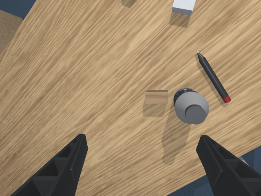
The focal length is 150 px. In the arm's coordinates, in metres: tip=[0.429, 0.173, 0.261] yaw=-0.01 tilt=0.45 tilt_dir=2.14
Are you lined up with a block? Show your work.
Block: at (156, 96)
Going straight down, the gripper lands at: (160, 94)
Offset right in the picture ≈ -0.011 m
Offset up in the picture ≈ -0.006 m
Picture right, in the arm's axes = (cos(yaw), sin(yaw)) = (cos(-0.01), sin(-0.01)) = (1.000, -0.010)
Picture up, in the arm's axes = (-sin(yaw), cos(yaw)) = (0.010, 1.000)
Move = offset right · picture right + offset up · picture up = -0.011 · (1.000, -0.010) + (-0.006) · (0.010, 1.000) = (-0.011, -0.006) m
Goal = tip + move = (0.429, 0.173) + (-0.011, -0.006) = (0.418, 0.167) m
Length of the move = √((-0.011)² + (-0.006)²) = 0.013 m
Lined up (within 0.02 m)? 0.013 < 0.02, so yes
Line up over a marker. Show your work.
Marker: at (214, 78)
Going straight down, the gripper lands at: (160, 94)
Offset right in the picture ≈ 0.114 m
Offset up in the picture ≈ 0.038 m
Picture right, in the arm's axes = (cos(yaw), sin(yaw)) = (cos(-0.01), sin(-0.01)) = (1.000, -0.010)
Picture up, in the arm's axes = (-sin(yaw), cos(yaw)) = (0.010, 1.000)
Move = offset right · picture right + offset up · picture up = 0.114 · (1.000, -0.010) + 0.038 · (0.010, 1.000) = (0.114, 0.037) m
Goal = tip + move = (0.429, 0.173) + (0.114, 0.037) = (0.543, 0.210) m
Length of the move = √(0.114² + 0.037²) = 0.120 m
Lined up already (within 0.02 m)? 0.120 ≥ 0.02, so no
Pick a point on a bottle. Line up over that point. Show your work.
Bottle: at (190, 106)
Going straight down, the gripper lands at: (160, 94)
Offset right in the picture ≈ 0.052 m
Offset up in the picture ≈ -0.002 m
Picture right, in the arm's axes = (cos(yaw), sin(yaw)) = (cos(-0.01), sin(-0.01)) = (1.000, -0.010)
Picture up, in the arm's axes = (-sin(yaw), cos(yaw)) = (0.010, 1.000)
Move = offset right · picture right + offset up · picture up = 0.052 · (1.000, -0.010) + (-0.002) · (0.010, 1.000) = (0.052, -0.003) m
Goal = tip + move = (0.429, 0.173) + (0.052, -0.003) = (0.481, 0.170) m
Length of the move = √(0.052² + (-0.003)²) = 0.052 m
Lined up already (within 0.02 m)? 0.052 ≥ 0.02, so no
